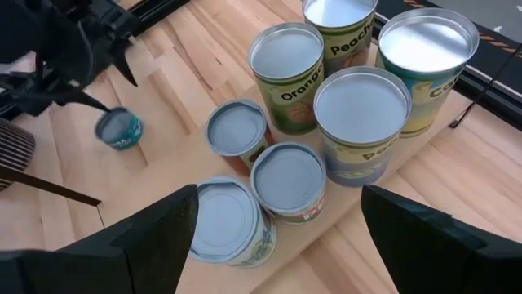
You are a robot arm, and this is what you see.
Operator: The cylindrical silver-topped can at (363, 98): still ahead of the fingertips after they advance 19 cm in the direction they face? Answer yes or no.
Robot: no
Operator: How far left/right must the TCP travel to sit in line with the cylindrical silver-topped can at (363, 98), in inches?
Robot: The lateral move that lines the hand up with the cylindrical silver-topped can at (363, 98) is 3 in right.
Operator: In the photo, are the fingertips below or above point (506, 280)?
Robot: The fingertips appear above point (506, 280) in the photo.
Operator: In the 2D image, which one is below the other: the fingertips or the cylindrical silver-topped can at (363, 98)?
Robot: In the 2D image, the fingertips are below the cylindrical silver-topped can at (363, 98).
